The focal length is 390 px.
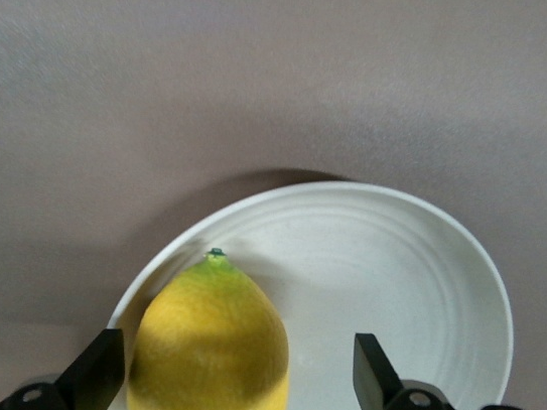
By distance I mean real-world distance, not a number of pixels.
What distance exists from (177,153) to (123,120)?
2.6 centimetres

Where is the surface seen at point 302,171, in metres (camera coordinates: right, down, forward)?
(0.013, -0.015, 0.180)

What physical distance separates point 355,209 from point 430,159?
0.050 meters

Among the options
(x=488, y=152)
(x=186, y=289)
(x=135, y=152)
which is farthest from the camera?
(x=488, y=152)

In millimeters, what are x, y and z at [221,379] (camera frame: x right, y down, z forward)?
(-17, 57, 127)

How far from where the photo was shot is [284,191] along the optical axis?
6.00 inches

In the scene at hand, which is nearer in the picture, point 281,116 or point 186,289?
point 186,289

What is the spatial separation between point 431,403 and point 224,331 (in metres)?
0.066

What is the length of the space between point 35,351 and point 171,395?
0.093 m

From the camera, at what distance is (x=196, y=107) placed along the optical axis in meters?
0.164

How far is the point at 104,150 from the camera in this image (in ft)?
0.531

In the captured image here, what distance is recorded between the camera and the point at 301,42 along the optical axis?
16.6 cm

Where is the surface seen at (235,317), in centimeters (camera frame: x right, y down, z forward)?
(-1.3, 3.9, 13.6)

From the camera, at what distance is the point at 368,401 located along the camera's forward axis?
13.0 centimetres

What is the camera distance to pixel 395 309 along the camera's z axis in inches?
7.86

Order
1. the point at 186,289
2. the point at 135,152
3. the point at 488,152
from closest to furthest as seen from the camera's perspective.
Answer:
1. the point at 186,289
2. the point at 135,152
3. the point at 488,152

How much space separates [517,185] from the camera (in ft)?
0.666

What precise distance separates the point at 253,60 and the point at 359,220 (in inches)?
3.28

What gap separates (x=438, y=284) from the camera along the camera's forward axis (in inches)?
7.59

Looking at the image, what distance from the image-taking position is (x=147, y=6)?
0.151 meters

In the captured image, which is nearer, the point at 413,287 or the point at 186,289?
the point at 186,289

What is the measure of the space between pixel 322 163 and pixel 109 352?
4.58 inches

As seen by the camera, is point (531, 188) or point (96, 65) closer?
point (96, 65)
